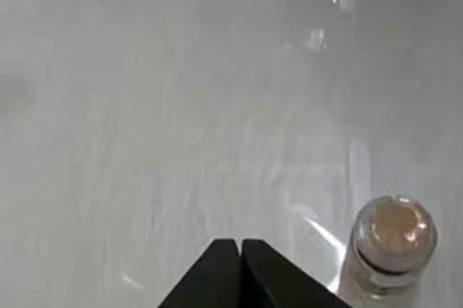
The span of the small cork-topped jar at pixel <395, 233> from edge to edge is 37 millimeters.
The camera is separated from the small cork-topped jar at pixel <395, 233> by 262 millimeters.
